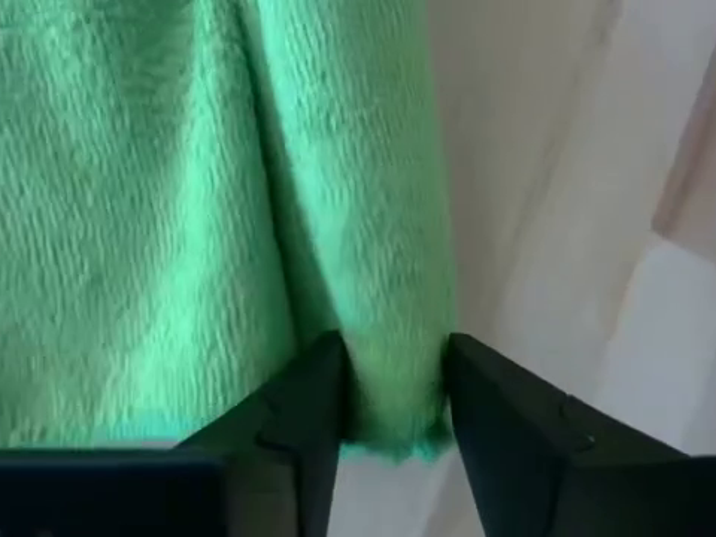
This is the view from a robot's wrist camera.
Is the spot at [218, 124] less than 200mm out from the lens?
Yes

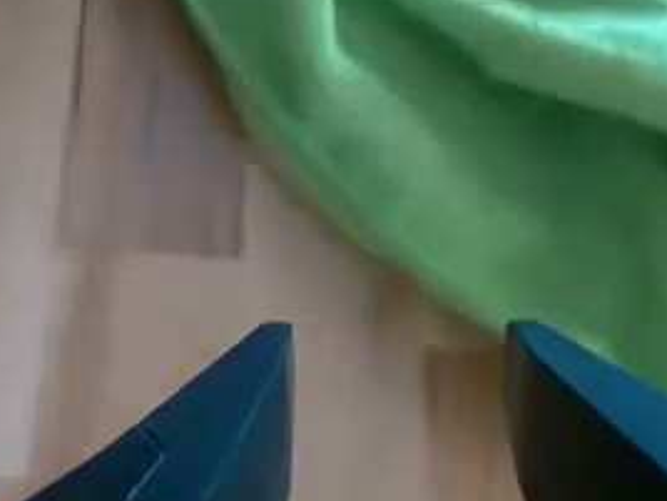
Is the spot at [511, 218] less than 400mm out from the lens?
Yes

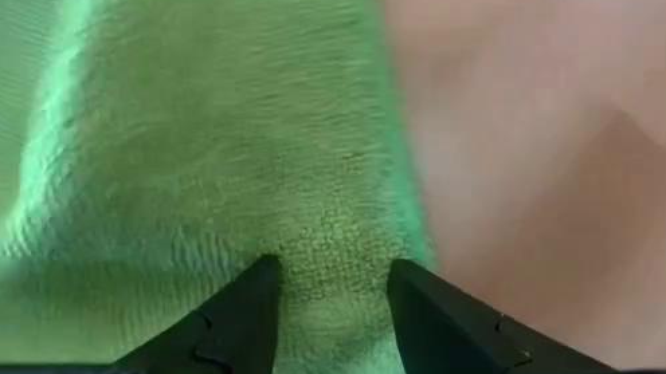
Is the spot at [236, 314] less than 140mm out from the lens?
Yes

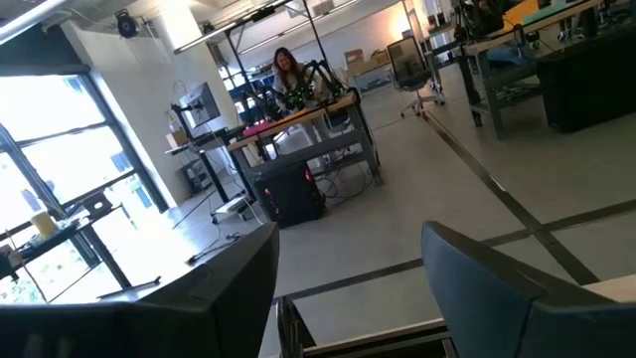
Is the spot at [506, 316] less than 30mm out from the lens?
No

